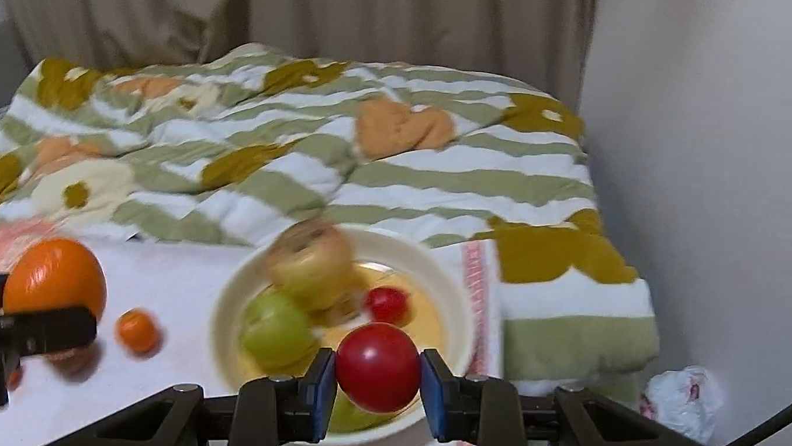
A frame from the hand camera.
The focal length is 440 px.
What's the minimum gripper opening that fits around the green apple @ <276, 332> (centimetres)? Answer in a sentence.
Side to side, the width of the green apple @ <276, 332> is about 5.3 cm.
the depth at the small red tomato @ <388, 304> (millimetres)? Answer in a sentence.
In camera coordinates, the small red tomato @ <388, 304> has a depth of 336 mm.
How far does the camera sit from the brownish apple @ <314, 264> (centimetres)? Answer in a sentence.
Looking through the camera, the brownish apple @ <314, 264> is about 31.6 cm away.
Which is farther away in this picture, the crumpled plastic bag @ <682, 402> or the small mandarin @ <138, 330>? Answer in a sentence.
Comparing the crumpled plastic bag @ <682, 402> with the small mandarin @ <138, 330>, the object at greater depth is the crumpled plastic bag.
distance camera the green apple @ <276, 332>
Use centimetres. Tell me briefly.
The green apple @ <276, 332> sits 28.8 cm from the camera.
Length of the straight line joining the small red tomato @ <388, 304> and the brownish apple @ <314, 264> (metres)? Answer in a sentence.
In the real scene, the small red tomato @ <388, 304> and the brownish apple @ <314, 264> are separated by 0.065 m, point to point.
